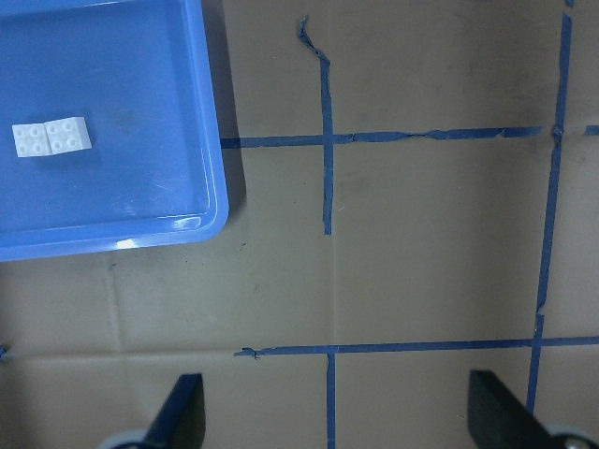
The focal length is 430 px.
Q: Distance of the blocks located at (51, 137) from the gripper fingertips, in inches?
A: 16.0 inches
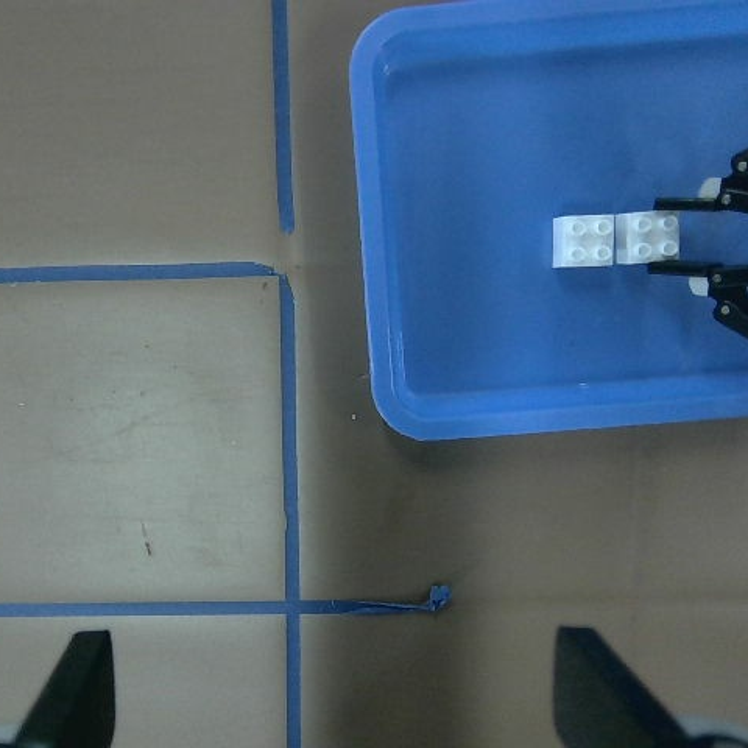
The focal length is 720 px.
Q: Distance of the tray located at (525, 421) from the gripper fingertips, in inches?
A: 13.5 inches
